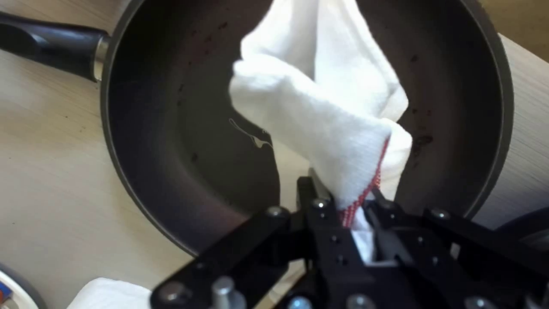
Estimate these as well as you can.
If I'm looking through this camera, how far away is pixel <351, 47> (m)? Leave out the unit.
0.13
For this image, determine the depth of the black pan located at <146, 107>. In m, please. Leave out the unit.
0.29
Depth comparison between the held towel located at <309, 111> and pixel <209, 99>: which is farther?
pixel <209, 99>
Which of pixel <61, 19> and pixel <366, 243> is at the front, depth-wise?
pixel <366, 243>
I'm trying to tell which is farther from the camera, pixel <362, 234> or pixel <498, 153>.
pixel <498, 153>
